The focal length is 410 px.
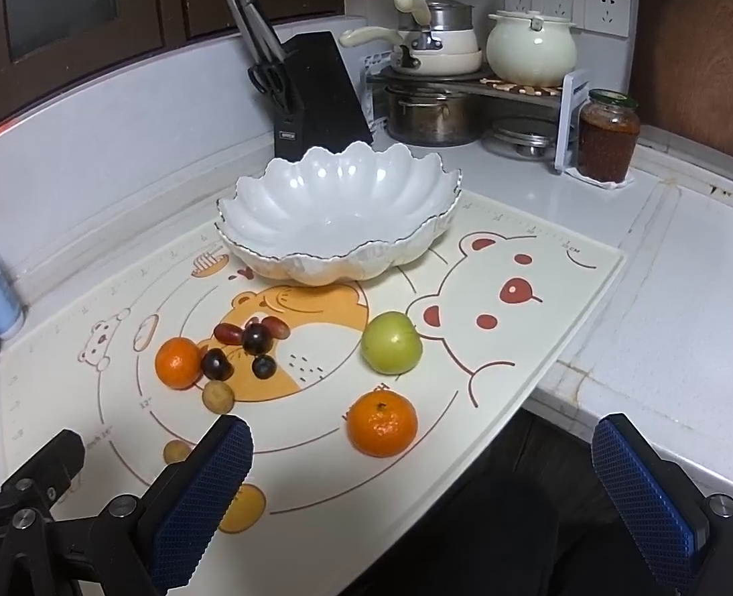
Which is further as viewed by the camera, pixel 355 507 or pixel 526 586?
pixel 526 586

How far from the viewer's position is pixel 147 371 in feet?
1.184

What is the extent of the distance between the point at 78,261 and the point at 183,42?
15.51 inches

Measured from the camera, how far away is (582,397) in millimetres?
288

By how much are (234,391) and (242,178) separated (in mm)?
293

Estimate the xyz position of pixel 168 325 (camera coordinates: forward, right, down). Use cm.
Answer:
(40.9, -21.4, 2.9)

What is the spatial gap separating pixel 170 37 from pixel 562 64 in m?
0.653

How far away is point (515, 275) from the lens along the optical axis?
1.352 feet

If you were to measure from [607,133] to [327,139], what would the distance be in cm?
45.0

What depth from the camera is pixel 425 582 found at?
0.295m

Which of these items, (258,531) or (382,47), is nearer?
(258,531)

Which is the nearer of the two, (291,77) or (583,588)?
(583,588)

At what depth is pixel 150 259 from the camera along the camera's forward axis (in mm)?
522

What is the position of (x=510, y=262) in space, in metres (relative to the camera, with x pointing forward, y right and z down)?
(0.431, 0.157, -0.039)

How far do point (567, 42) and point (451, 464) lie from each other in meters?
0.648

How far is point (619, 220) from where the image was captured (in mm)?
487

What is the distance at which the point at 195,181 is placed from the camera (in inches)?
24.61

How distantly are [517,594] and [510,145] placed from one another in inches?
28.38

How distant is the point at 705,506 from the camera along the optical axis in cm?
5.4

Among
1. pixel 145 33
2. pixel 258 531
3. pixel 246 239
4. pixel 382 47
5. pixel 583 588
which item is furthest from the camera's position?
pixel 382 47

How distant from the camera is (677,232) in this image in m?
0.454

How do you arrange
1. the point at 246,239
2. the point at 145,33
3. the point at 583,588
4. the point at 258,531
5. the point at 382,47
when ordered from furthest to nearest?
the point at 382,47 → the point at 145,33 → the point at 246,239 → the point at 583,588 → the point at 258,531

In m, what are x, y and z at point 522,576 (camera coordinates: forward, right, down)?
(0.300, 0.136, 0.260)
